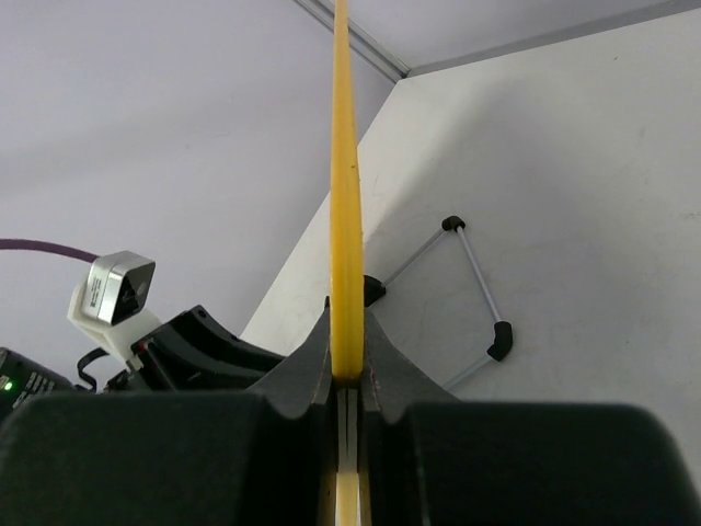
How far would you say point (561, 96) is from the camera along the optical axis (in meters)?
0.35

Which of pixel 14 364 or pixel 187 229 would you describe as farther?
pixel 187 229

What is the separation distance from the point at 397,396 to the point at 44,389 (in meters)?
0.29

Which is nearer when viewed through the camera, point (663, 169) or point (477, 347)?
point (663, 169)

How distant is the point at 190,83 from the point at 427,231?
49.4cm

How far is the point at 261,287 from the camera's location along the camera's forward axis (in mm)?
820

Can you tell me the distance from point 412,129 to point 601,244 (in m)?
0.38

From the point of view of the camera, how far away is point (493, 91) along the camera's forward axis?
0.45 m

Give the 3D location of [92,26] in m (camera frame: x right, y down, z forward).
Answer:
(-0.381, -0.356, 0.622)

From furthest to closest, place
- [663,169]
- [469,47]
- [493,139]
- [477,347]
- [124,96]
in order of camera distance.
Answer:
[124,96], [469,47], [493,139], [477,347], [663,169]

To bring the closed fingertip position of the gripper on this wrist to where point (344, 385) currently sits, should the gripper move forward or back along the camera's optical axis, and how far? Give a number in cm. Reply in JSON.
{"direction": "back", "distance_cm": 5.1}

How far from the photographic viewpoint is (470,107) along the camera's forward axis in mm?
474

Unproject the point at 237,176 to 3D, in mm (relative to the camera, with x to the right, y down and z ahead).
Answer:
(-201, -161, 747)

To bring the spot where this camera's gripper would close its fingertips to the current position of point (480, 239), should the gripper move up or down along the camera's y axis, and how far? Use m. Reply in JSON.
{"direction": "up", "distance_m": 0.042}

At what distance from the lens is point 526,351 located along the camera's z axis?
0.26 meters

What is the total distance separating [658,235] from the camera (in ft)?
0.75

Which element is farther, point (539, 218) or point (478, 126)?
point (478, 126)

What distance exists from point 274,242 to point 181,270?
173 mm

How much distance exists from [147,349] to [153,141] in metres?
0.53

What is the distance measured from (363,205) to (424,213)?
169mm

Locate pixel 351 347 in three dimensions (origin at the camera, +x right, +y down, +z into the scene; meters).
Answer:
(0.000, 0.018, 0.099)

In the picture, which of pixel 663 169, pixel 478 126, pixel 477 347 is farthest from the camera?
pixel 478 126

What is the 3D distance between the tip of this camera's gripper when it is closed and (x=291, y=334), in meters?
0.46

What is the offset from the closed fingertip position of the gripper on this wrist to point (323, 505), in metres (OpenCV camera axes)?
(-0.003, 0.021, -0.080)

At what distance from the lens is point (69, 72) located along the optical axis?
24.84 inches

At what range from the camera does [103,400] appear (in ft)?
0.11

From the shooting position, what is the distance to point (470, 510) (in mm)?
28
